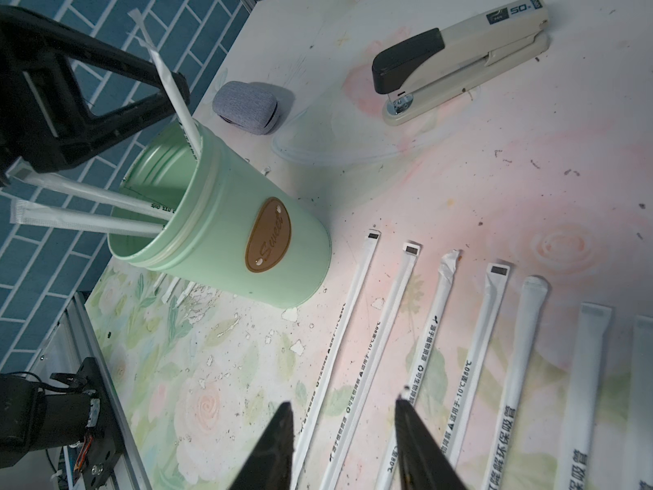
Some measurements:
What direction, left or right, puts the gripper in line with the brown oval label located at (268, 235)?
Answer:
Left.
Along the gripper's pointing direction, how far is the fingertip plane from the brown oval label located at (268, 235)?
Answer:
13.7 cm or so.
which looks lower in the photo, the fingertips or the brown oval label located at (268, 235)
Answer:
The fingertips are lower in the photo.
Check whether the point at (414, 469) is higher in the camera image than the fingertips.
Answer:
No.
